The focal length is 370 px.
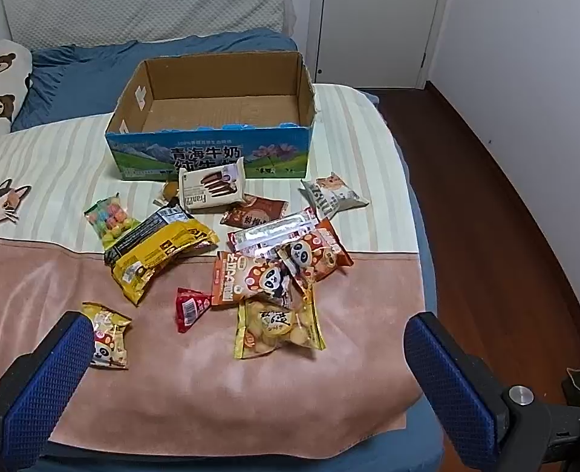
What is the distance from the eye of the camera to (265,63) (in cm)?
68.5

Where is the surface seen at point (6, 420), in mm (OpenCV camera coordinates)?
(-65, 46, 61)

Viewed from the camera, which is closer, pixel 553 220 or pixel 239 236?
pixel 239 236

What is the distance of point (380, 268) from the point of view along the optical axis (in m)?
0.53

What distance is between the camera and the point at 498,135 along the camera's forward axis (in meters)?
1.87

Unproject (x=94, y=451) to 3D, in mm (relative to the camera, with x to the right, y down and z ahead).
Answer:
(-265, 314, 413)

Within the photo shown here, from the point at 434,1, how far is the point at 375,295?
7.300 feet

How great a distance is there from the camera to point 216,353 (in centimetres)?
46.2

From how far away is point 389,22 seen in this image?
1969 millimetres

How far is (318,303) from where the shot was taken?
0.50 metres

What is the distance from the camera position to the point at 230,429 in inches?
17.20

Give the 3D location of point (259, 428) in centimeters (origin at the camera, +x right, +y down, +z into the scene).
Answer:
(-3.3, 25.1, 44.0)

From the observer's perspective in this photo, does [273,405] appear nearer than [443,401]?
No

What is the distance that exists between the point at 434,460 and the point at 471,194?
60.07 inches

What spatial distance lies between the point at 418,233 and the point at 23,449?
0.60 metres

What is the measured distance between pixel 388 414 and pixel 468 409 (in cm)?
44.9

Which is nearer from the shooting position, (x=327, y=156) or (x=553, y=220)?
(x=327, y=156)

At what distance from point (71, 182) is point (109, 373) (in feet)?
1.16

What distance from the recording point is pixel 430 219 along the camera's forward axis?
66.41 inches

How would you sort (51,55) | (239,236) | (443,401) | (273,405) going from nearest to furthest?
(443,401)
(273,405)
(239,236)
(51,55)

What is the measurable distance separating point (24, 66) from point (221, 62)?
4.264ft

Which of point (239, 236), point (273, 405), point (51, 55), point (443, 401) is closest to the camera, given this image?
point (443, 401)

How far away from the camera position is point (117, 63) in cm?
152.8
